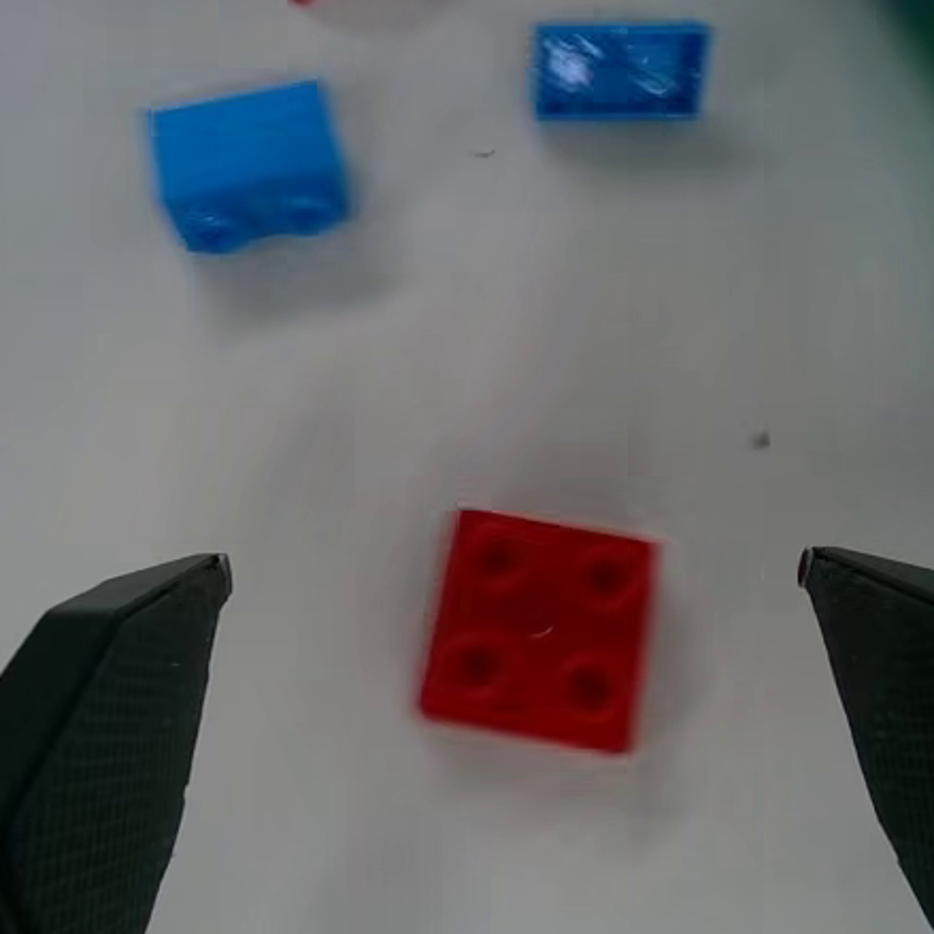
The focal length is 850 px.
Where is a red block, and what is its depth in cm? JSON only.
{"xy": [545, 605], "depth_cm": 12.0}
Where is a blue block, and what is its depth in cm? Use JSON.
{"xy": [247, 164], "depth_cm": 13.9}
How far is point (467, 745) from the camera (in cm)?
12.5
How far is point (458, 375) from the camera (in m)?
0.146
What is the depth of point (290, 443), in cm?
14.2
